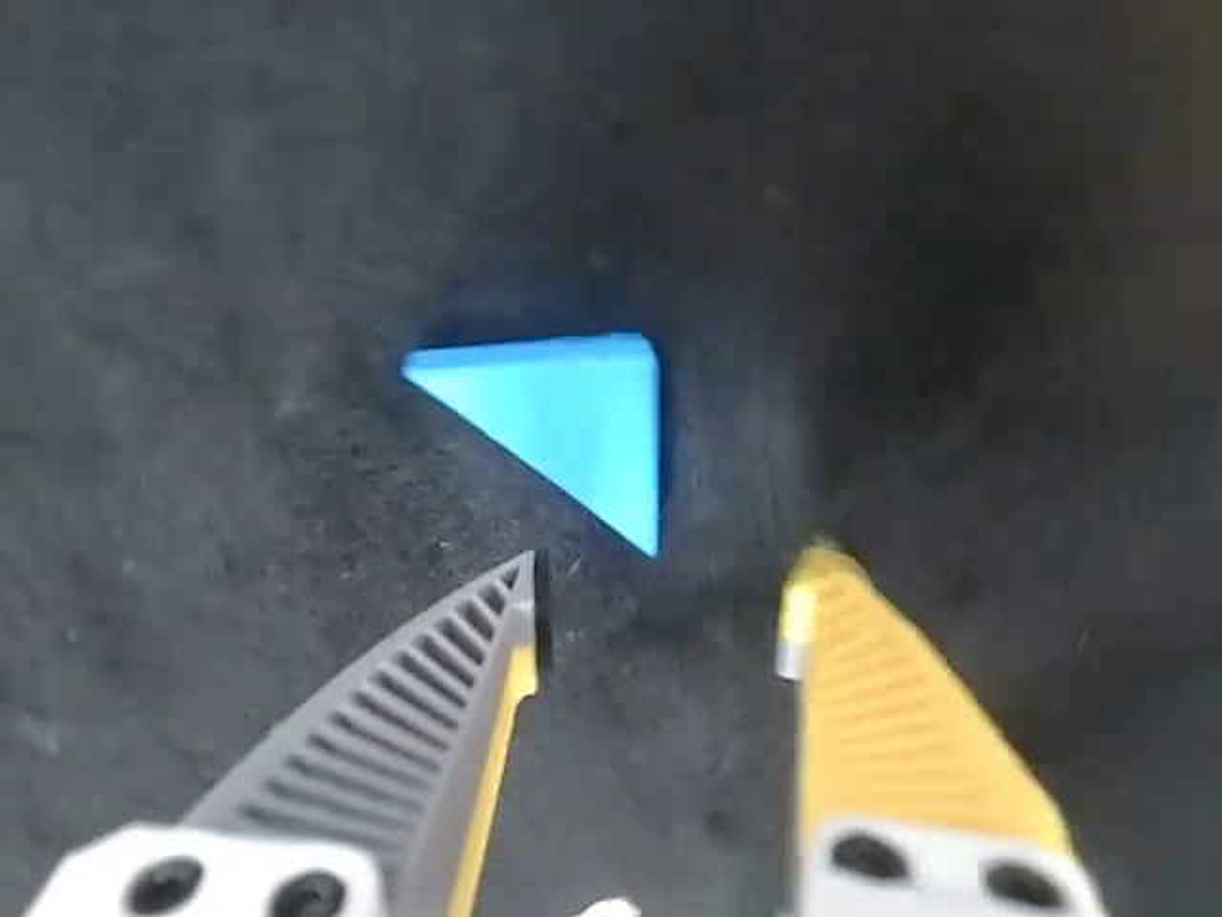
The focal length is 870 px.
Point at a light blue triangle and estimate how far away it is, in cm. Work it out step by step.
Pixel: (564, 425)
Edges: (525, 463), (621, 332)
Size in pixels = √((621 − 525)² + (463 − 332)²) = 162 px
True size ≈ 2.3 cm
Distance from the camera = focal length × true size / size in pixels = 870 × 2.3 / 162 = 12.4 cm
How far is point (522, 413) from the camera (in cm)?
12.0
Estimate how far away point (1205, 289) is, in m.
0.128
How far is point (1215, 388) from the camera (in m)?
0.138
